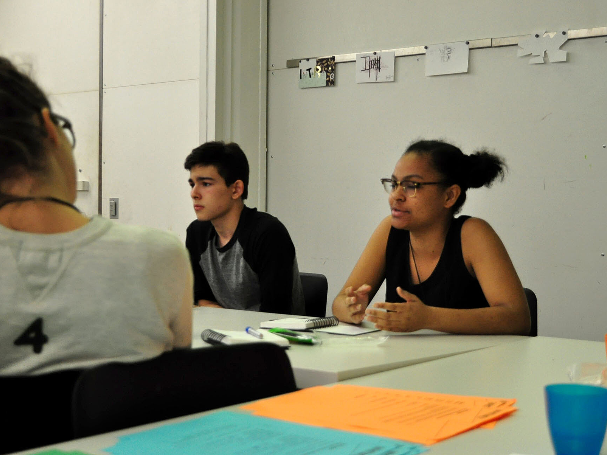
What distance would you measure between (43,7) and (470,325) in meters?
3.64

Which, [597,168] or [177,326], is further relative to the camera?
[597,168]

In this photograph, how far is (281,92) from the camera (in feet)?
11.8

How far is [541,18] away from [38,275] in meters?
2.64

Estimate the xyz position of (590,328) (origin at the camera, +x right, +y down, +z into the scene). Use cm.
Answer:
(120, 42, 279)

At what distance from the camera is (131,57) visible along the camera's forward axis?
12.6ft

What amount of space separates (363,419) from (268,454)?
0.20m

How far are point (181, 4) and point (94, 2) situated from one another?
69 centimetres

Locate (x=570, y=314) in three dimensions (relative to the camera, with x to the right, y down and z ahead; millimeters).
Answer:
(1135, 369, 2837)

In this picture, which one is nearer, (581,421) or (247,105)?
(581,421)

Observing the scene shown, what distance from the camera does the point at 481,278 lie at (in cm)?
198

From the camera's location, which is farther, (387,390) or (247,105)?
(247,105)

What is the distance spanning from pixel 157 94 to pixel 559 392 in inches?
134

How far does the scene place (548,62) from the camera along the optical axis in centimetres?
286

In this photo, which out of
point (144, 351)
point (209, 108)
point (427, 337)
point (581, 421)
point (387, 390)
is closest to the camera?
point (581, 421)

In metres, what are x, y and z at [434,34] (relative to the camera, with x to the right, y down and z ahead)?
(0.62, -0.91, 3.13)

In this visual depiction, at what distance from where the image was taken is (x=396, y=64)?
3.24 meters

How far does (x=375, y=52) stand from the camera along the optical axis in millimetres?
3283

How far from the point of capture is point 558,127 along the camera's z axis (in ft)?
9.34

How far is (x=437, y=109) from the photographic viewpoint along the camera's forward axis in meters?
3.14

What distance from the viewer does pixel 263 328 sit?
5.55 ft

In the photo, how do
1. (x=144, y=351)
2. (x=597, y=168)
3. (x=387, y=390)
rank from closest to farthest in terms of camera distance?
(x=144, y=351)
(x=387, y=390)
(x=597, y=168)

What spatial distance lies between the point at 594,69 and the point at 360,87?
1.09 meters
